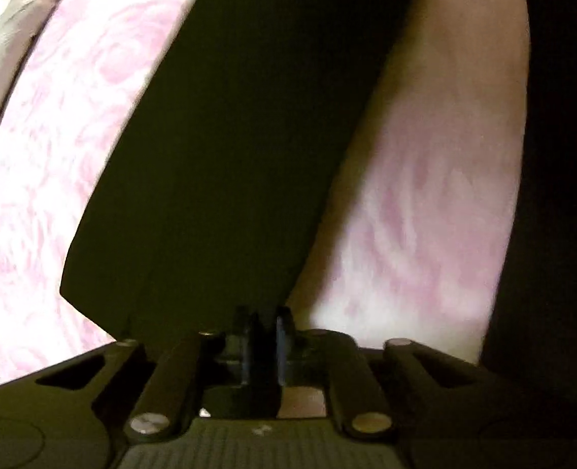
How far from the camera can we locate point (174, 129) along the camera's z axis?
0.233 m

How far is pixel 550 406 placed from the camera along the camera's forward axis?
5.8 centimetres

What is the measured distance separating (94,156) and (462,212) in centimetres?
26.3

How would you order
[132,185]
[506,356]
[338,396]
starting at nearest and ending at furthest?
[338,396] < [506,356] < [132,185]

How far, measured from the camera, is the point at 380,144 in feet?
0.659

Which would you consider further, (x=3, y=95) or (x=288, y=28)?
(x=3, y=95)

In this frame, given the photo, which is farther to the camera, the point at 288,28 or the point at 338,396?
the point at 288,28

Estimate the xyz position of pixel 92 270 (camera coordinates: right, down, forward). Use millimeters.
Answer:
(-137, 25, 243)

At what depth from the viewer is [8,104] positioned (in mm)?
335

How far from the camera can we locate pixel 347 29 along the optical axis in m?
0.205

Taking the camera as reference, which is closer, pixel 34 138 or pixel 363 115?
pixel 363 115

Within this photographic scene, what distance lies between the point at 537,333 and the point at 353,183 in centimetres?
12.6

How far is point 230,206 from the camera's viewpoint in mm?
214

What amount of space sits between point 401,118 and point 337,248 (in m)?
0.081

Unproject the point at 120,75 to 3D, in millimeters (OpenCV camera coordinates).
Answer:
(-139, -134, 277)

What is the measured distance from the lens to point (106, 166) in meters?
0.250

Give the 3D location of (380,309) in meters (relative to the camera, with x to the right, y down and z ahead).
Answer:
(0.048, 0.038, 0.190)

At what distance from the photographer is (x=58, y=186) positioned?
0.280m

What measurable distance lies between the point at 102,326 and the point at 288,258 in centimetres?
14.1

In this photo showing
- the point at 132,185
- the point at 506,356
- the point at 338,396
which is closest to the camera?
the point at 338,396

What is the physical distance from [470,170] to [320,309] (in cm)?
11.0

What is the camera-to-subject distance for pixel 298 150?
8.15 inches

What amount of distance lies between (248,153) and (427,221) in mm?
106
